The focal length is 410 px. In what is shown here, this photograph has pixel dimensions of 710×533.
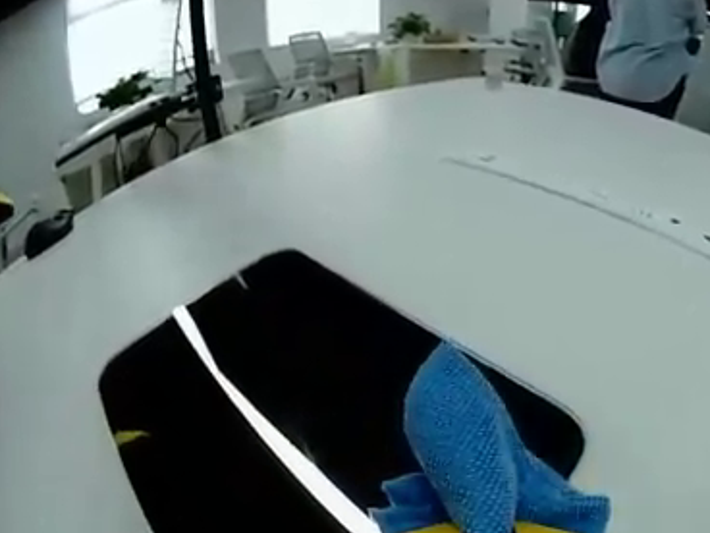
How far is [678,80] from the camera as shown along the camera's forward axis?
1200 mm

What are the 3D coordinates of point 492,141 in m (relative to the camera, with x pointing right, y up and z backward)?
(0.157, 0.156, -0.461)

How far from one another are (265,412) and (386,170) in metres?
0.292

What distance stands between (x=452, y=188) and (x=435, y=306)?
164mm

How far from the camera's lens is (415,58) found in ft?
11.464

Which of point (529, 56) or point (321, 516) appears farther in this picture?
point (529, 56)

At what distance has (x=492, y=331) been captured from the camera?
0.635ft

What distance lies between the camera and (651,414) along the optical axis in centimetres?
13.2

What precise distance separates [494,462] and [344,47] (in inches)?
192.97

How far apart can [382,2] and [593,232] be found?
560.1 cm

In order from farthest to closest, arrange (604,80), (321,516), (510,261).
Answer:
1. (604,80)
2. (510,261)
3. (321,516)

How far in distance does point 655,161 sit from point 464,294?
386mm

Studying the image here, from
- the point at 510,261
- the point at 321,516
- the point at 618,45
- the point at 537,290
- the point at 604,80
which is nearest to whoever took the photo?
the point at 321,516

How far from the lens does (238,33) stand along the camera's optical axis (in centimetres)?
399.3

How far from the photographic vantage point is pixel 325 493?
13.2 cm

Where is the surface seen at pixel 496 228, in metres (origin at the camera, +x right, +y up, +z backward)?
(0.100, 0.029, -0.279)

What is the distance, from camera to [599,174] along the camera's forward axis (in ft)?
1.169

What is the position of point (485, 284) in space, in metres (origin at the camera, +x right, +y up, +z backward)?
(0.075, -0.010, -0.226)

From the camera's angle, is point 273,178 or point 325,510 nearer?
point 325,510

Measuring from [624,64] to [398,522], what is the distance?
6.236 feet

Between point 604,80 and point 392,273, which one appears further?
point 604,80

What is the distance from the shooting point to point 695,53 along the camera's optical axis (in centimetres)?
112.4

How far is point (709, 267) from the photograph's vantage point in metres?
0.212
